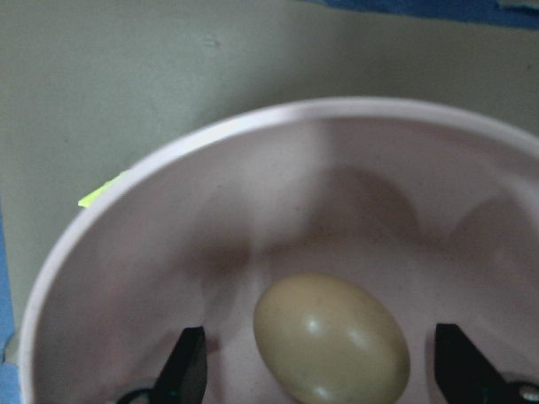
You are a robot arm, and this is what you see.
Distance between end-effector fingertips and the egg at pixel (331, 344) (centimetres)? Approximately 3.2 centimetres.
